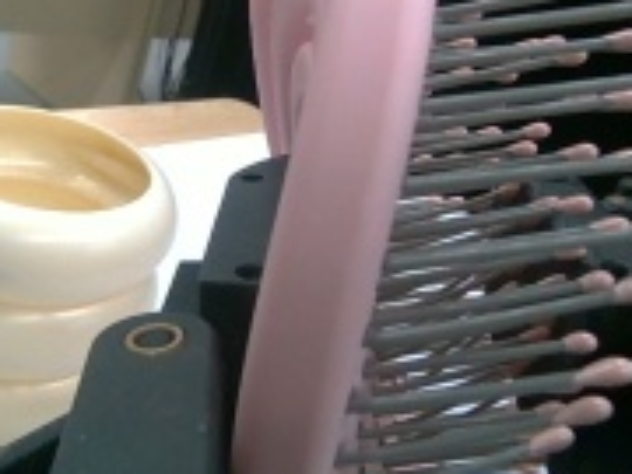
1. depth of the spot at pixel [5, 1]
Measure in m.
1.623 m
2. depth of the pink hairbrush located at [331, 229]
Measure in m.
0.065 m
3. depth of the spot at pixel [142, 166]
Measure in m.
0.293 m
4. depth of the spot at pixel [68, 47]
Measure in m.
1.793 m
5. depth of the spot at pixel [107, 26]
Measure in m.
1.828 m
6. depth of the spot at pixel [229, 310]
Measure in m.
0.088 m
